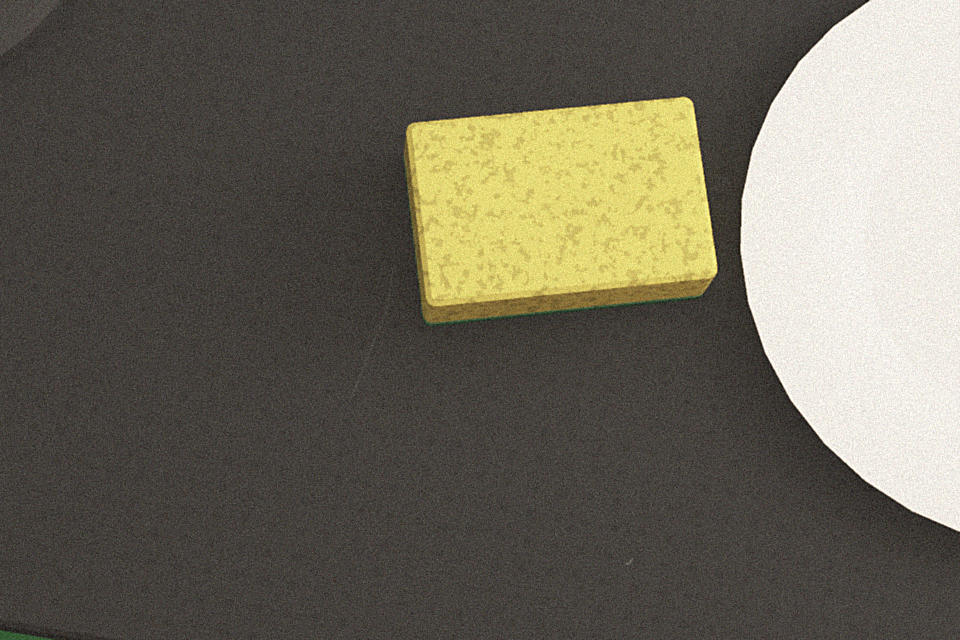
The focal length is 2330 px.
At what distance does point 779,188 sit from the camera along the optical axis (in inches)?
35.82

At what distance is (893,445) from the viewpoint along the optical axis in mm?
890

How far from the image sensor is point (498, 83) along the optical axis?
926 mm

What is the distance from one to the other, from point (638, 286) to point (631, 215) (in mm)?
27

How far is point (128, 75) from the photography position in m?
0.916

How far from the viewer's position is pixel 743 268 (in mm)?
915

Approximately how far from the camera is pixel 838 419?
2.919 feet

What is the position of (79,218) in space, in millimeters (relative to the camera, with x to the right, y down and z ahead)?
(-155, -39, 902)

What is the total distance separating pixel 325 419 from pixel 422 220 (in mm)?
86

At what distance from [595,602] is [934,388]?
0.157 m

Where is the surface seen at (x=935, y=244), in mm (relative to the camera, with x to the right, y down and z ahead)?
(180, -30, 918)

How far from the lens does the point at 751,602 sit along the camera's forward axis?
88.5cm

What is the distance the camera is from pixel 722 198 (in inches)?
36.25

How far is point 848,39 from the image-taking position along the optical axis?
3.035 ft

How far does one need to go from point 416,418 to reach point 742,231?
0.478 ft

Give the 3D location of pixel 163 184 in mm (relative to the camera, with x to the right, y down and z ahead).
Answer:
(-123, -53, 907)

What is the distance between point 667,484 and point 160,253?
0.705ft

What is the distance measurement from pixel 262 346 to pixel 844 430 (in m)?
0.225
